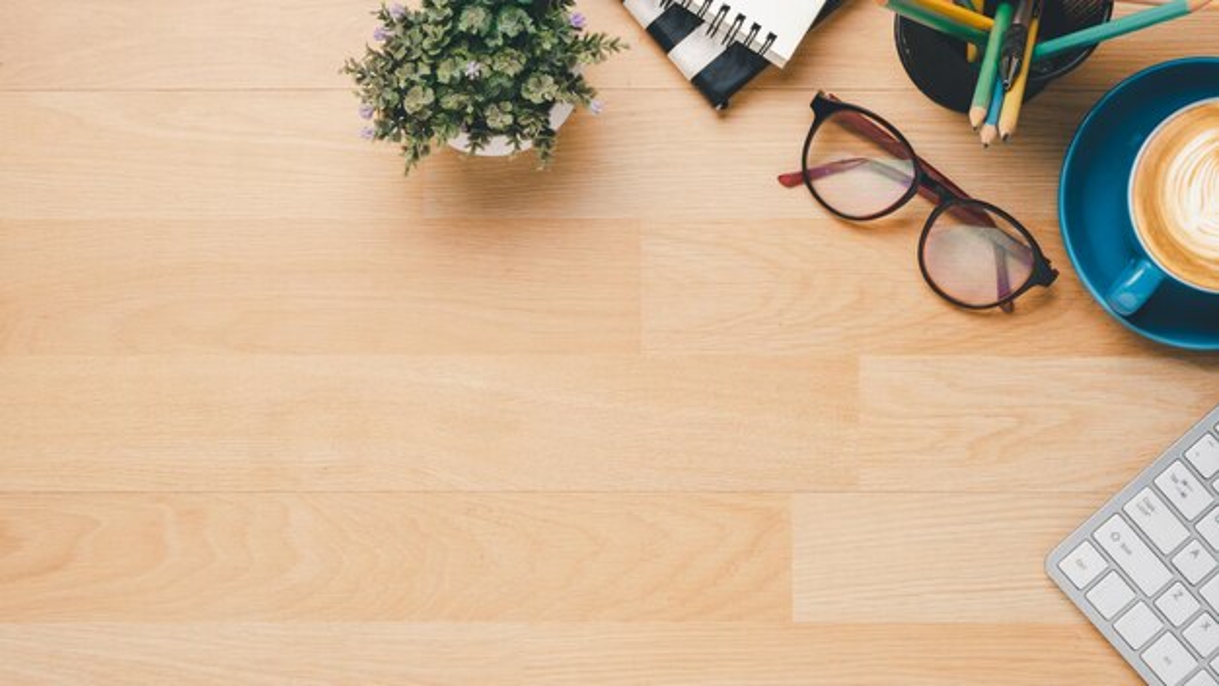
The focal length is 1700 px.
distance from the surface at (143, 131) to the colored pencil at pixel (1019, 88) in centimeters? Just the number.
41.3
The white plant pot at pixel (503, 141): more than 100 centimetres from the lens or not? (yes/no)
No.
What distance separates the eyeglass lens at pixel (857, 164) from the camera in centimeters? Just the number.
81.4
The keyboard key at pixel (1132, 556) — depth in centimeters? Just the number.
79.3
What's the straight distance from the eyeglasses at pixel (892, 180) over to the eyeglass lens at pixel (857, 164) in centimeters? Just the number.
1.8
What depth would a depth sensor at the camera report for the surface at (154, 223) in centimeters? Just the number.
82.4
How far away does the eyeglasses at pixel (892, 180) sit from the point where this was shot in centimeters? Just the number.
81.1
